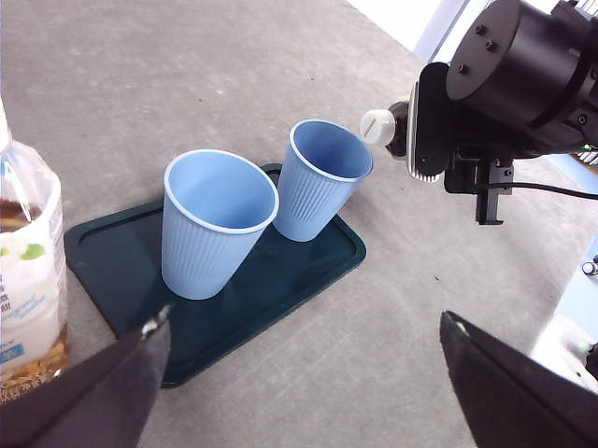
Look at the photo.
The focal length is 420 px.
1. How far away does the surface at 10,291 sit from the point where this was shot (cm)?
It's about 18.8 cm away.
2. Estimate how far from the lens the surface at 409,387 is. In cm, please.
Maybe 39.1 cm.
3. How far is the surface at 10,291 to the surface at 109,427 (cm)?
About 13.1 cm, straight-line.
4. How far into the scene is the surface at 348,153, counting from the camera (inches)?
Roughly 16.8 in from the viewpoint.
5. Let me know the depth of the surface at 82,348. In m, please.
Close to 0.310 m.
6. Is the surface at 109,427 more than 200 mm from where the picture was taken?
No.
